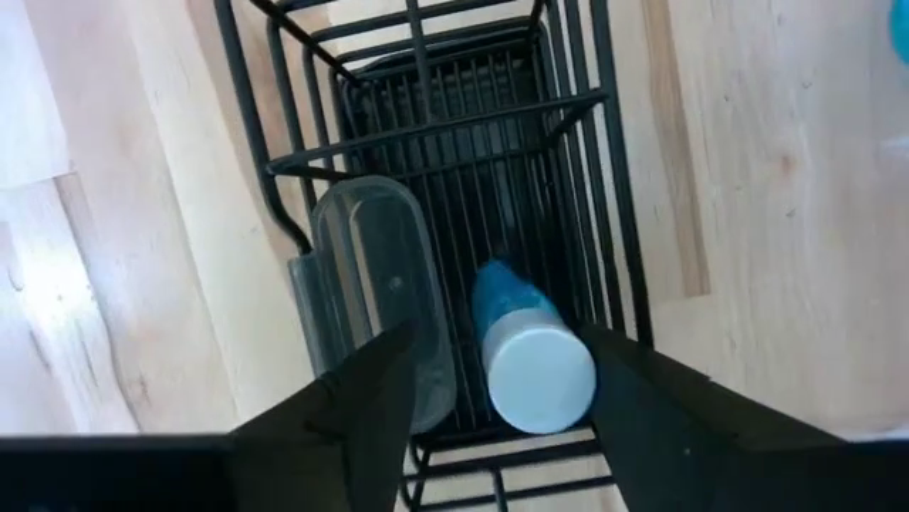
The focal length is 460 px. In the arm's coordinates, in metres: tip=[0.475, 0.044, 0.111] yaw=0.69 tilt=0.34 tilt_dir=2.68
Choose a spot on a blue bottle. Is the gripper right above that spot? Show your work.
Blue bottle: pixel (529, 361)
Where the gripper would land: (501, 340)
Gap right in the image ≈ 0.007 m
Gap up in the image ≈ -0.001 m
Image right, in the arm's axes = (cos(yaw), sin(yaw)) = (cos(0.69), sin(0.69)) = (0.771, 0.637)
Image up, in the arm's axes = (-sin(yaw), cos(yaw)) = (-0.637, 0.771)
Move = gap right × image right + gap up × image up = 0.007 × (0.771, 0.637) + (-0.001) × (-0.637, 0.771) = (0.006, 0.004) m
Goal = tip + move = (0.475, 0.044) + (0.006, 0.004) = (0.481, 0.048) m
Length of the move = √(0.006² + 0.004²) = 0.007 m
Lined up (within 0.02 m)? 0.007 < 0.02, so yes
